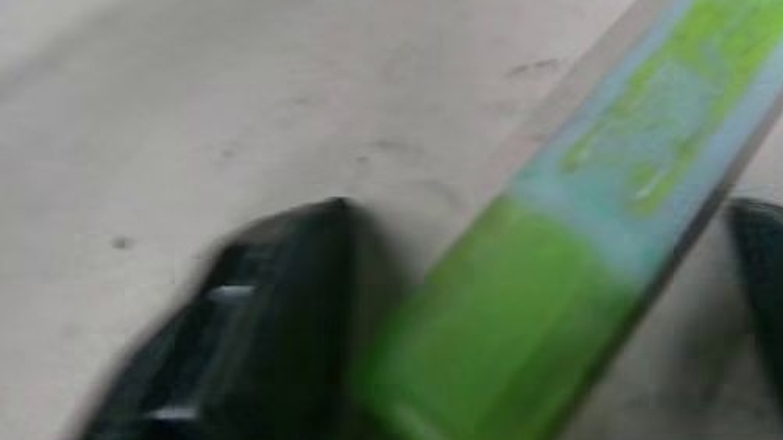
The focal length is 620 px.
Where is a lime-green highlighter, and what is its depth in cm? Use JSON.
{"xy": [476, 373], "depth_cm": 7.6}
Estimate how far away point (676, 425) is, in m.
0.083
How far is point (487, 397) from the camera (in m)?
0.075
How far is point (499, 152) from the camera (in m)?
0.105
